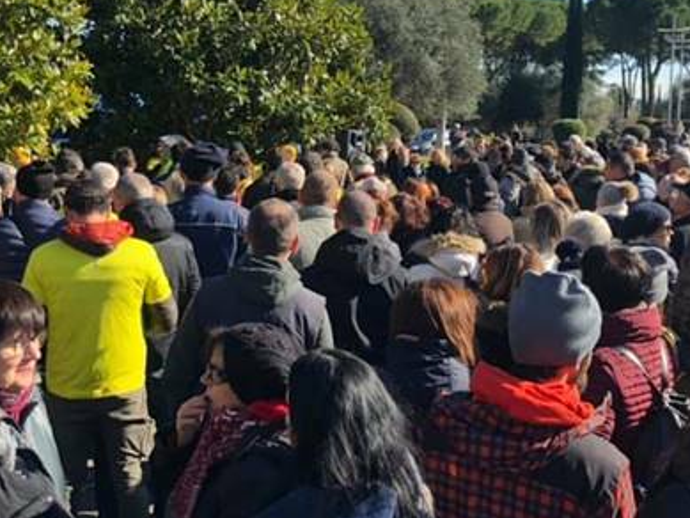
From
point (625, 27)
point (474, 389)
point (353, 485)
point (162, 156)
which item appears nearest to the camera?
point (353, 485)

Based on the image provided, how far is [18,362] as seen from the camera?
2.86 metres

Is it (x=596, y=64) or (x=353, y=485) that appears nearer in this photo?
(x=353, y=485)

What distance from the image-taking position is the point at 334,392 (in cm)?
211

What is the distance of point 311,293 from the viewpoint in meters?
4.44

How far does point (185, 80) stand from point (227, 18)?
989 mm

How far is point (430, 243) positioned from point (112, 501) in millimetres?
2292

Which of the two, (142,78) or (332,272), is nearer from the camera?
(332,272)

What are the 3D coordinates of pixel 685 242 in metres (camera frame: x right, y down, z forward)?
(2.28, -0.11, 6.20)

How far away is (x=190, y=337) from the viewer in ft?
13.9

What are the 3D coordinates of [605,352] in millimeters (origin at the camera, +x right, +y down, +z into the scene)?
(919, 328, 3255)

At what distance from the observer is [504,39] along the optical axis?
230ft

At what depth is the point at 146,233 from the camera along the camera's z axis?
18.1ft

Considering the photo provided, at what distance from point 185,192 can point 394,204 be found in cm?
155

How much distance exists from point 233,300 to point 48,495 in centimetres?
212

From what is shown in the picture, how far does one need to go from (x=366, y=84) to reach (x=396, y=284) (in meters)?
9.32

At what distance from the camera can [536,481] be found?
94.0 inches

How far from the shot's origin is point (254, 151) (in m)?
12.8

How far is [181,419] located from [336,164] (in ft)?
20.1

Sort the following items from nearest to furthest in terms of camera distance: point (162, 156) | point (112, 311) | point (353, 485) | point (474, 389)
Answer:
point (353, 485) < point (474, 389) < point (112, 311) < point (162, 156)

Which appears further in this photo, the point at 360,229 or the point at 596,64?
the point at 596,64

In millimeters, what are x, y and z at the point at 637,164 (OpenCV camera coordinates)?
(3442, -1117, 10877)

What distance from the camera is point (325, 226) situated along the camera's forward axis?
6.24 meters
